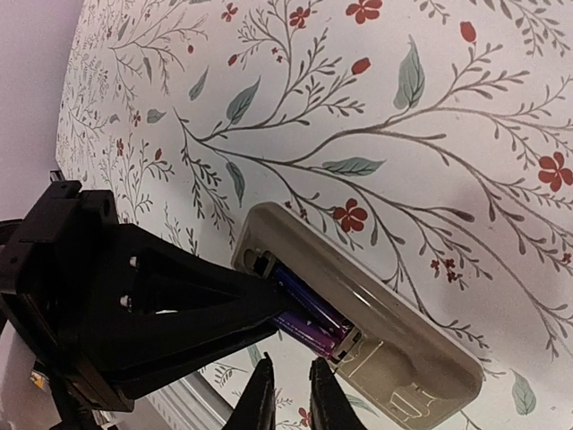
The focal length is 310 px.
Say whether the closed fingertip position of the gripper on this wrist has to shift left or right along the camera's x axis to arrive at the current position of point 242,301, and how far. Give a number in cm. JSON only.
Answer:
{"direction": "left", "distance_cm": 2.0}

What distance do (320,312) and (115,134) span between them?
0.890 ft

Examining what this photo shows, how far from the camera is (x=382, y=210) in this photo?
0.405 ft

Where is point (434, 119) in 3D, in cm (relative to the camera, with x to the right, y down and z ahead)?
(5.7, -3.6, 10.6)

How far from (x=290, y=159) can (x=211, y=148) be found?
0.061 m

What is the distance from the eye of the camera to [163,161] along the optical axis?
0.718 feet

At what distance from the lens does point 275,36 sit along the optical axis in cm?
14.5

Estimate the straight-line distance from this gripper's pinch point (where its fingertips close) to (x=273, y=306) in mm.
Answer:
34

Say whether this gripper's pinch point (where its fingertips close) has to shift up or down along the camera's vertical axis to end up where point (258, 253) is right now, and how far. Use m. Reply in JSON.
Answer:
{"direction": "up", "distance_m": 0.034}

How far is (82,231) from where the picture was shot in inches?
3.96

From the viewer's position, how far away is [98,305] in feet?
0.300

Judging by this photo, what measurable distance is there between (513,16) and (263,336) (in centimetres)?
17.1

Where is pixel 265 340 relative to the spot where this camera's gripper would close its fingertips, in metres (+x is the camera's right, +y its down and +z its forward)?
(-0.015, 0.025, 0.081)

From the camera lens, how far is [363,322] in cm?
11.3

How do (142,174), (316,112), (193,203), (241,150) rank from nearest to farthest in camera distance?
1. (316,112)
2. (241,150)
3. (193,203)
4. (142,174)

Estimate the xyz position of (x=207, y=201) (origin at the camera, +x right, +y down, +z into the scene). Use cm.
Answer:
(-5.1, -0.8, 19.0)

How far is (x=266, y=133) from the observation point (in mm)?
156

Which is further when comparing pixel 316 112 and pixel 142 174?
pixel 142 174

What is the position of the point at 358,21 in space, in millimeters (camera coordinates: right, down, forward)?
(32, -87, 117)

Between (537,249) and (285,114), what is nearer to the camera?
(537,249)

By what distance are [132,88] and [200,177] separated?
0.141m

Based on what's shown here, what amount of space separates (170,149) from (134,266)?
121mm

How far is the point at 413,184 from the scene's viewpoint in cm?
11.4

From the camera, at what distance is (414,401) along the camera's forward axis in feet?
0.332

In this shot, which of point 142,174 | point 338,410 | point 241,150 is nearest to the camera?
point 338,410

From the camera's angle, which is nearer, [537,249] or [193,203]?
[537,249]

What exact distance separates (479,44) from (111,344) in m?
0.172
